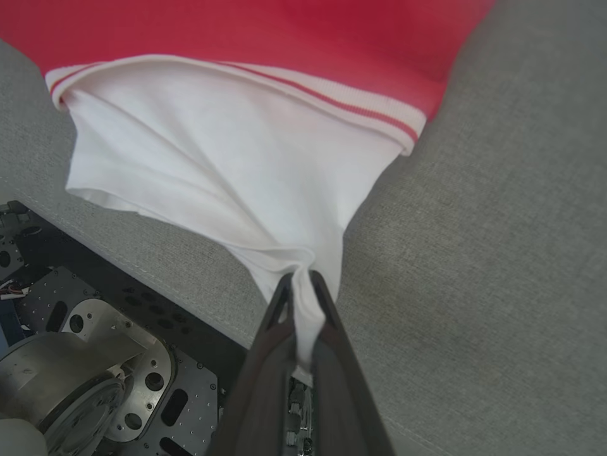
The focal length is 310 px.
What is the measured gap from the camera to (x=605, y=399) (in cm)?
13.4

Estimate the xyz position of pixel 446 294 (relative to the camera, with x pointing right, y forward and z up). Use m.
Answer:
(0.068, 0.149, -0.032)

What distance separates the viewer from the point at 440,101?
5.75 inches

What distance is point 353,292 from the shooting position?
0.516 ft

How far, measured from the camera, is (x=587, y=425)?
5.34 inches

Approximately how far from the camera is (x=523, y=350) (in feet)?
0.47

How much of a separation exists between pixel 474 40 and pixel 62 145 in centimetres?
23.7

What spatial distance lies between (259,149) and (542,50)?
134mm

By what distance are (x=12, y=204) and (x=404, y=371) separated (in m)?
0.27

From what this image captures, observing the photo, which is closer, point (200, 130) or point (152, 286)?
point (200, 130)

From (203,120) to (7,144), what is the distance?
0.538ft

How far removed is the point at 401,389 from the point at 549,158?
0.421 ft

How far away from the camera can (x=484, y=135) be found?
0.15m

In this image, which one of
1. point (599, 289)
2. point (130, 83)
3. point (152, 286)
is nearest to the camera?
point (599, 289)

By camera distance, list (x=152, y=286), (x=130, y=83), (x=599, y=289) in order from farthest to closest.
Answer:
(x=152, y=286) → (x=130, y=83) → (x=599, y=289)

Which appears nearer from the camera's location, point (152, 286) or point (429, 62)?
point (429, 62)

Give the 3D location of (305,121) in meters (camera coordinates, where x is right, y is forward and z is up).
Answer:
(0.001, 0.148, 0.049)

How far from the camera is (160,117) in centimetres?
15.5

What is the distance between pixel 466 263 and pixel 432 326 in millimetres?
34

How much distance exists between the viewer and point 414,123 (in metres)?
0.14

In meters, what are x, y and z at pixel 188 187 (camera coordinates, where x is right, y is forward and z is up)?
(-0.055, 0.149, 0.019)

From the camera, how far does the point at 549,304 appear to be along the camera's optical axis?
0.461ft
